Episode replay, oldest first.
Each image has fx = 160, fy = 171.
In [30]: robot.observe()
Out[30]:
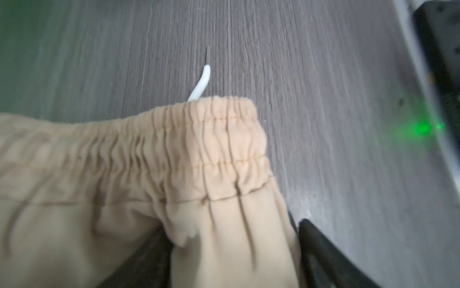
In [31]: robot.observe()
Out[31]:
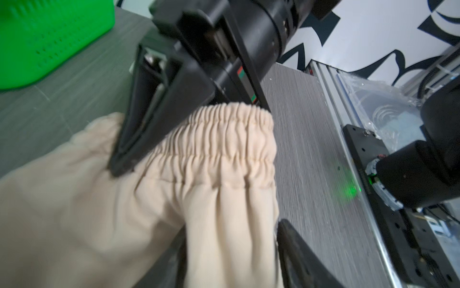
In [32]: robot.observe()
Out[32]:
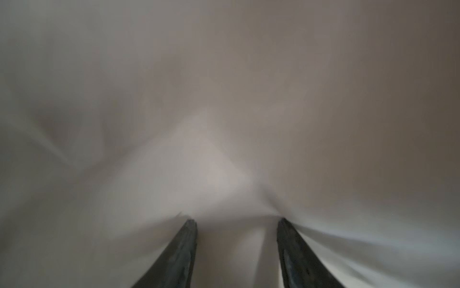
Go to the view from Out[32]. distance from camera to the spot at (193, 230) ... 8.9 cm.
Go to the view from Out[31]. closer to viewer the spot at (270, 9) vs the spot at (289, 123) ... The spot at (270, 9).
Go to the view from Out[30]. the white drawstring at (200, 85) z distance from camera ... 12.3 cm.
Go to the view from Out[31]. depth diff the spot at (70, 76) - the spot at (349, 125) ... -8.8 cm.
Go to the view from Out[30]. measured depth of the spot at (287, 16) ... 14.1 cm.
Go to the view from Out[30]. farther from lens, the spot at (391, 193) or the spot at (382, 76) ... The spot at (382, 76).
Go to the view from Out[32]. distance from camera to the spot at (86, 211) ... 9.6 cm.
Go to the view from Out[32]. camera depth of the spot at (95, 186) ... 9.9 cm.
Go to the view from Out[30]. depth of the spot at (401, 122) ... 12.0 cm.
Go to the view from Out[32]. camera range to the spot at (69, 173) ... 9.8 cm.
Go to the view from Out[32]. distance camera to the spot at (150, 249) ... 8.5 cm.
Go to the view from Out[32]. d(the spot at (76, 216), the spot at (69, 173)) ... 2.4 cm.
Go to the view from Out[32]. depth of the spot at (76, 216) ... 9.4 cm.
